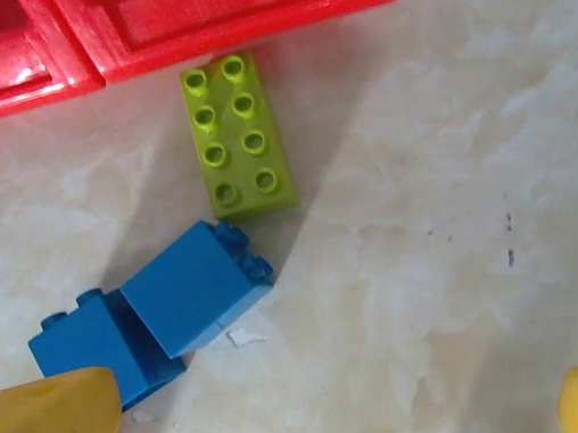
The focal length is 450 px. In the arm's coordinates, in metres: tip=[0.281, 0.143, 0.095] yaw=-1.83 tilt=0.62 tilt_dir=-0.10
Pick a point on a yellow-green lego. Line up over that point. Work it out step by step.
Yellow-green lego: at (241, 157)
Spot straight below the gripper: (362, 344)
Gap right in the image ~ -0.045 m
Gap up in the image ~ 0.073 m
Image right, in the arm's axes = (cos(yaw), sin(yaw)) = (cos(-1.83), sin(-1.83)) = (-0.256, -0.967)
Image up, in the arm's axes = (-sin(yaw), cos(yaw)) = (0.967, -0.256)
Move = gap right * image right + gap up * image up = -0.045 * (-0.256, -0.967) + 0.073 * (0.967, -0.256) = (0.082, 0.025) m
Goal = tip + move = (0.281, 0.143) + (0.082, 0.025) = (0.363, 0.168) m
Length of the move = sqrt(0.082**2 + 0.025**2) = 0.086 m
Lined up already (within 0.02 m)? 0.086 >= 0.02, so no
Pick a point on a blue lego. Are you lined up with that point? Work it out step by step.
Blue lego: at (102, 333)
Spot straight below the gripper: (362, 344)
Gap right in the image ~ -0.090 m
Gap up in the image ~ 0.006 m
Image right, in the arm's axes = (cos(yaw), sin(yaw)) = (cos(-1.83), sin(-1.83)) = (-0.256, -0.967)
Image up, in the arm's axes = (-sin(yaw), cos(yaw)) = (0.967, -0.256)
Move = gap right * image right + gap up * image up = -0.090 * (-0.256, -0.967) + 0.006 * (0.967, -0.256) = (0.029, 0.085) m
Goal = tip + move = (0.281, 0.143) + (0.029, 0.085) = (0.310, 0.228) m
Length of the move = sqrt(0.029**2 + 0.085**2) = 0.090 m
Lined up (within 0.02 m)? 0.090 >= 0.02, so no
